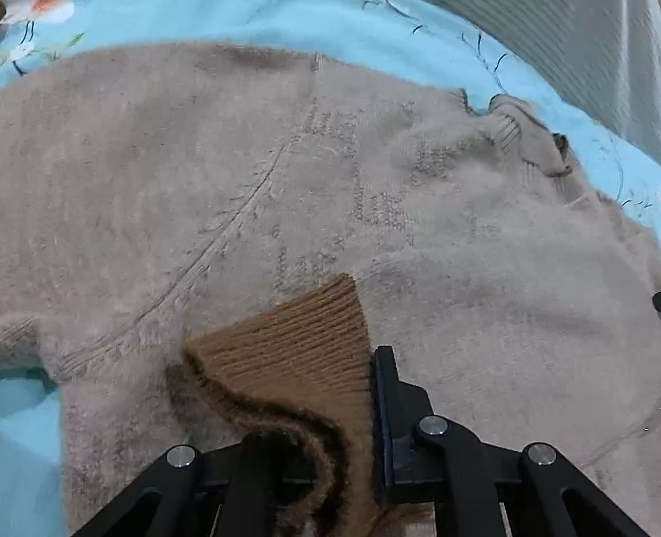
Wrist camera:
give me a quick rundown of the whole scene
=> A greyish-beige knit sweater is spread out over light blue fabric with a printed floral design. At the bottom, a black two-jaw gripper is positioned around a folded brown ribbed piece of knit. A grey striped fabric shows in the upper right corner.
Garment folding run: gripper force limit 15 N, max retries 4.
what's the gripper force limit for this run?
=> 15 N
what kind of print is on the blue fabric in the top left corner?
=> It has a floral print with dark stems and a pale flower.
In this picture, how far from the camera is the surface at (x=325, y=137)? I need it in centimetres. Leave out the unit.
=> 17.3
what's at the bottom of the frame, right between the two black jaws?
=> It's a piece of brown ribbed knit fabric that looks like a cuff.
